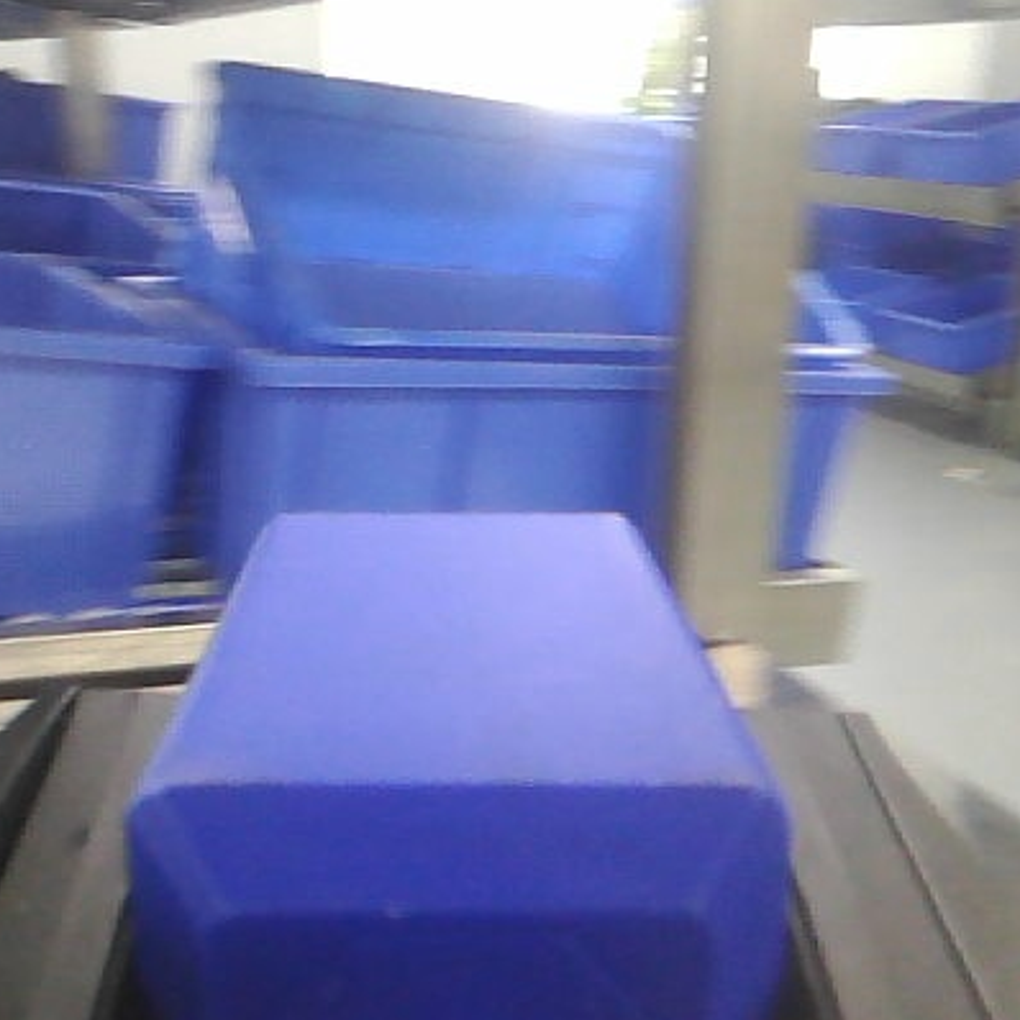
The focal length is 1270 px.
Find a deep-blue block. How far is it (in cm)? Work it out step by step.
Location: (452, 908)
Endpoints: (131, 849), (788, 849)
Size in pixels = 788 - 131 = 657 px
Physical size ≈ 4.1 cm
Distance = focal length * physical size / size in pixels = 1270 * 4.1 / 657 = 7.9 cm
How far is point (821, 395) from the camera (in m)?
0.91
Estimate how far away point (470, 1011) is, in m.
0.08
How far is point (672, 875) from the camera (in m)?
0.08
